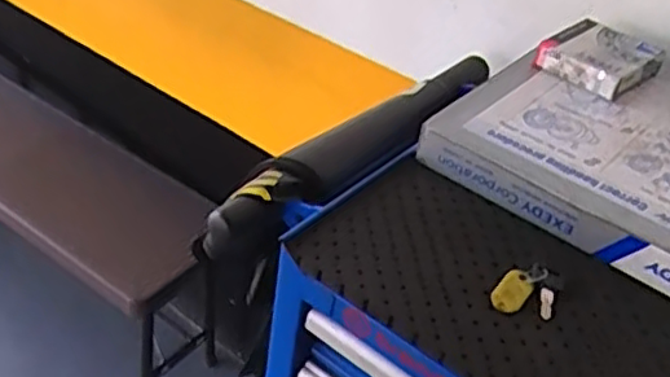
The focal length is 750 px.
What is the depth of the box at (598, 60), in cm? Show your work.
Edge pixels: (546, 37), (646, 80)
Real size ≈ 10.5 cm
Size in pixels = √((646 − 546)² + (80 − 37)²) = 109 px
Depth = focal length × real size ÷ size in pixels = 750 × 10.5 ÷ 109 = 72.2 cm
